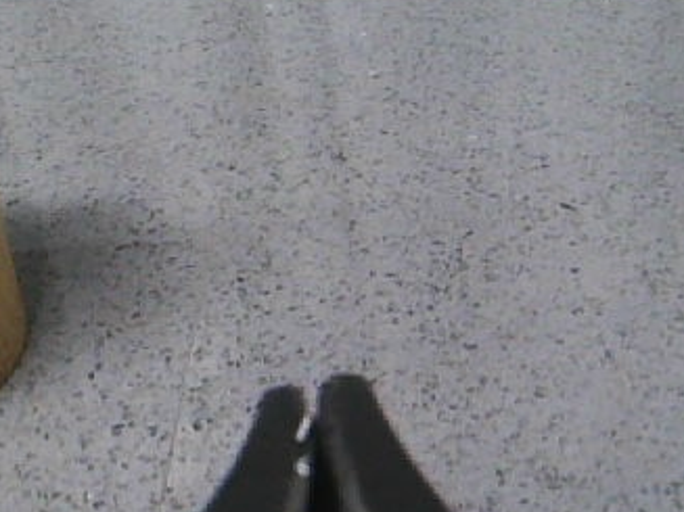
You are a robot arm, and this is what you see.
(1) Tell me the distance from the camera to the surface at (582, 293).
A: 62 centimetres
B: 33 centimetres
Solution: B
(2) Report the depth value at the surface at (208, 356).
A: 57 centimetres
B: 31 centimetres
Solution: B
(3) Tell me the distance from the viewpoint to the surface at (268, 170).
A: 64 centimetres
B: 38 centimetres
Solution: B
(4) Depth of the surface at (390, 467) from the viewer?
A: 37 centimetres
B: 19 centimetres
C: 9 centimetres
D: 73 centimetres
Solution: C
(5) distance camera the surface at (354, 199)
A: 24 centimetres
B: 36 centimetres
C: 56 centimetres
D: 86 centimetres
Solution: B
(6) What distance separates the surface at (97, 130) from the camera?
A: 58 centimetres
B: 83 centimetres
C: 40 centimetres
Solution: C
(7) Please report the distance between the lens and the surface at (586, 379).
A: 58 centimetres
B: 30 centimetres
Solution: B
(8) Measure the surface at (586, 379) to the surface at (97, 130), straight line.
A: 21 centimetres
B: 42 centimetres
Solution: A
